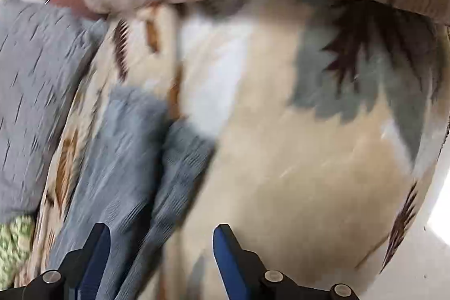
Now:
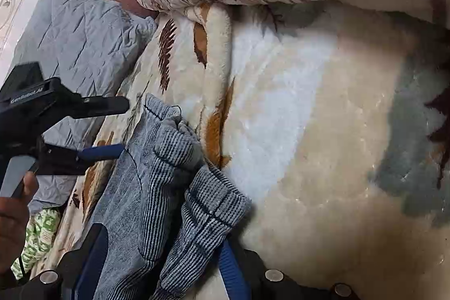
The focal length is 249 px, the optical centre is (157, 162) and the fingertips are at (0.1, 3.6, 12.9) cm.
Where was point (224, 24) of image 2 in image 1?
[172, 19]
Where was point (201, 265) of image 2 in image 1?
[185, 195]
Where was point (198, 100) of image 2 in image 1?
[157, 80]
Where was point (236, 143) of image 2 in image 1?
[191, 104]
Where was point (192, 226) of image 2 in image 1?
[173, 166]
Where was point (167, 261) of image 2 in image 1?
[156, 200]
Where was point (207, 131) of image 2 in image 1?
[168, 100]
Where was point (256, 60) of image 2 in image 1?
[200, 42]
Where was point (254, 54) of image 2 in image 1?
[198, 38]
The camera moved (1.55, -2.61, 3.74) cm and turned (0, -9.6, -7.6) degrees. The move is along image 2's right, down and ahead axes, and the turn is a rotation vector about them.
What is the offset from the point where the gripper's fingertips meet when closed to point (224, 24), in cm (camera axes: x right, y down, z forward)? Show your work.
In image 1: (172, 19)
Lens distortion: too large to triangulate
Depth by eye: about 16.4 cm
Right of the camera: about 5.1 cm
Down from the camera: about -10.5 cm
Offset = (right, down, depth) - fingertips = (5.1, -10.5, 16.4) - (0.1, 3.6, 12.9) = (5.0, -14.1, 3.5) cm
Between the fingers? no
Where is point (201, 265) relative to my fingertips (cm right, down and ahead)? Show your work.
In image 1: (185, 195)
Lens distortion: too large to triangulate
Depth by eye: about 11.2 cm
Right of the camera: about 2.1 cm
Down from the camera: about 5.0 cm
Offset = (right, down, depth) - fingertips = (2.1, 5.0, 11.2) - (0.1, 3.6, 12.9) = (2.0, 1.4, -1.7) cm
Between the fingers? yes
